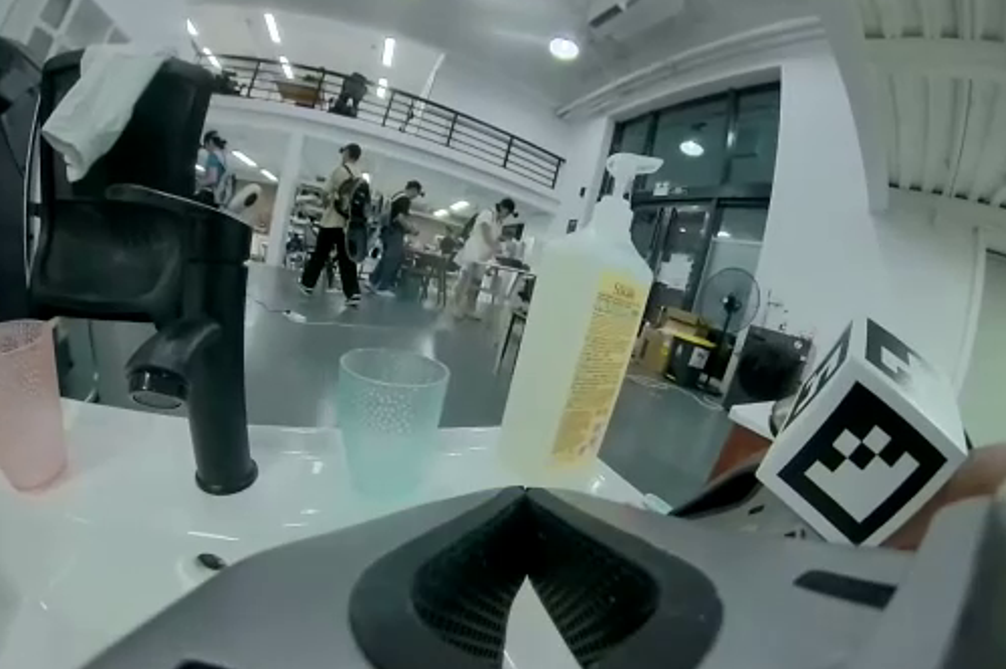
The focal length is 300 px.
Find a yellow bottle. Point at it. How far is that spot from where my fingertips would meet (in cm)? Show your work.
Where the fingertips would meet: pixel (541, 480), depth ≈ 11.0 cm
Yellow bottle: pixel (591, 281), depth ≈ 22.6 cm
Forward = object depth − fingertip depth = 22.6 − 11.0 = 11.6 cm
Right of the fingertips ≈ 4.6 cm
Down from the fingertips ≈ -9.9 cm
Straight-line distance = √(forward² + right² + down²) = √(11.6² + 4.6² + (-9.9)²) = 15.9 cm
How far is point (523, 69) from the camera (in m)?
4.755
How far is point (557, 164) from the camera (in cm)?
611.8
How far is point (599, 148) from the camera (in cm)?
527.9
